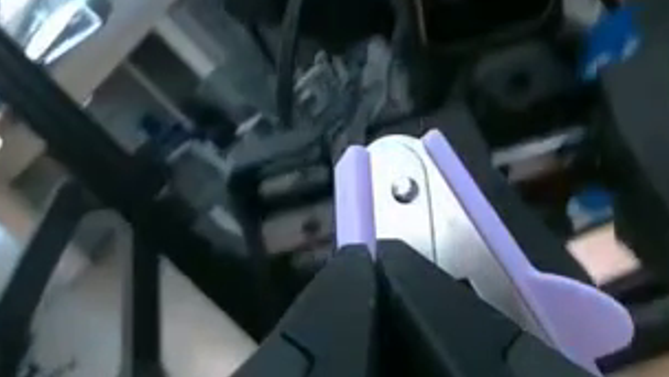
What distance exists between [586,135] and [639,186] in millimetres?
36

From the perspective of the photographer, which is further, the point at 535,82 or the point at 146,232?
the point at 146,232

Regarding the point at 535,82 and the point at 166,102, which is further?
the point at 166,102

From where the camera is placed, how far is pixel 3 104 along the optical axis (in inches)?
20.62

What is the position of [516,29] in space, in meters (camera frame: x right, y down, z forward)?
(0.058, -0.051, 0.230)

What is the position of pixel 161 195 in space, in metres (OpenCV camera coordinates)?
(-0.134, 0.005, 0.547)

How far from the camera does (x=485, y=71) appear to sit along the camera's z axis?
228 millimetres

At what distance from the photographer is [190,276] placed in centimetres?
56.4

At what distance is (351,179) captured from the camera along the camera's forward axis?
0.121m

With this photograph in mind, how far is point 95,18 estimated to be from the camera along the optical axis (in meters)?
4.911

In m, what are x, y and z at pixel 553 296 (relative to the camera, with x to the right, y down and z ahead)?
(0.034, 0.017, 0.115)

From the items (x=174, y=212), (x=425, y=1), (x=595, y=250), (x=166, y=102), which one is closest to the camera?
(x=425, y=1)

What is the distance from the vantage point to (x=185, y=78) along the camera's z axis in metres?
4.938

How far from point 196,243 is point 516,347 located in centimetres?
49.8

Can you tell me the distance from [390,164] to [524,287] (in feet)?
0.096

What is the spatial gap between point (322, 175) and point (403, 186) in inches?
4.46

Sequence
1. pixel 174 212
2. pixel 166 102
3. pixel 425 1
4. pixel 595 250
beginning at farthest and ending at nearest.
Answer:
pixel 166 102, pixel 595 250, pixel 174 212, pixel 425 1

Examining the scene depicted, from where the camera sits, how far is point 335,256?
9.9cm

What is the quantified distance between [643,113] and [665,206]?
3.4 centimetres

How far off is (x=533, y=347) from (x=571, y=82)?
164 mm

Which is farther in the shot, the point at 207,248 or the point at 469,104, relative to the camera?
the point at 207,248

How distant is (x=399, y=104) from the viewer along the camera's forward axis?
0.771ft

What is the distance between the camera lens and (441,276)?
0.092 m
